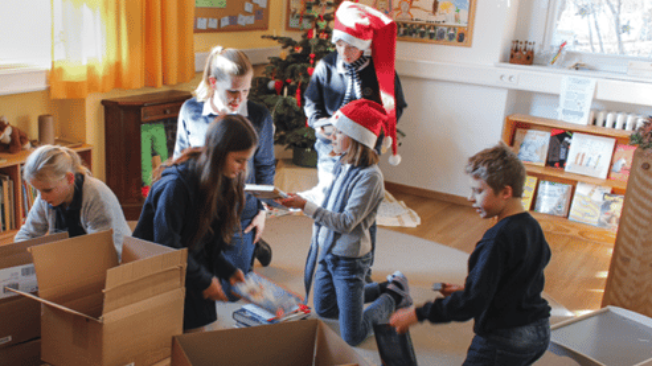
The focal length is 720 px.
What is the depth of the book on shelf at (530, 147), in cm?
479.3
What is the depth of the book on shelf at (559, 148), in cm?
469.1
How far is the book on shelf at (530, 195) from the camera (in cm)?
480.9
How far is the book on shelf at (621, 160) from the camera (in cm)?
447.7
